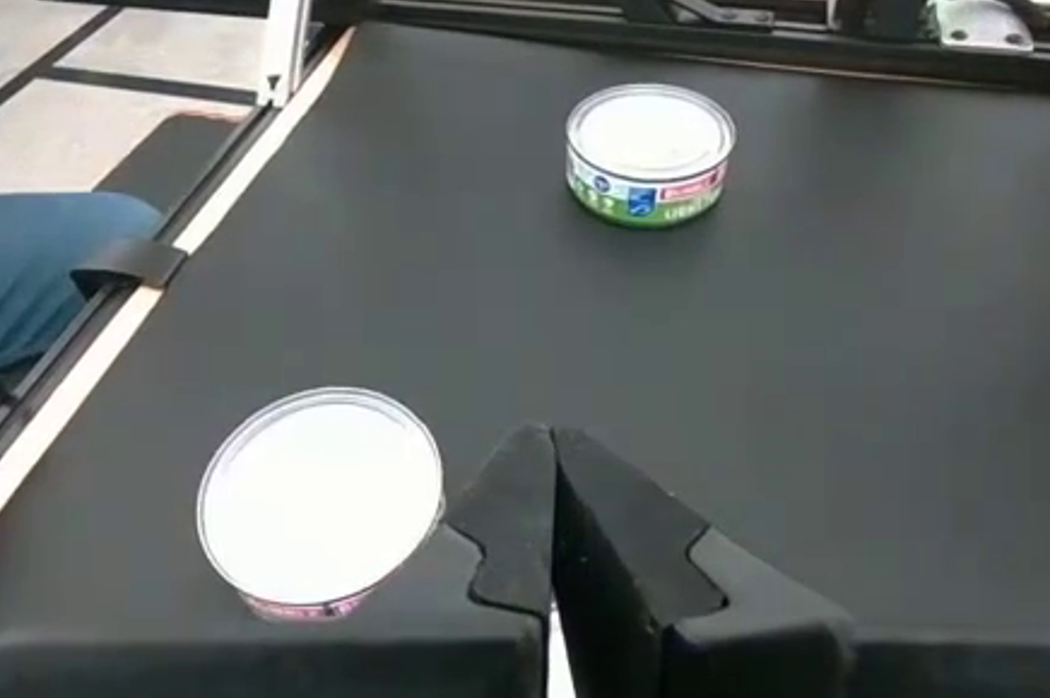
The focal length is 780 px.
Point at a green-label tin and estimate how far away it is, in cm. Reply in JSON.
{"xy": [651, 133], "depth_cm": 40.1}
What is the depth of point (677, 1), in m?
0.500
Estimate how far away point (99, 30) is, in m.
2.396
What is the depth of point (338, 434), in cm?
28.8
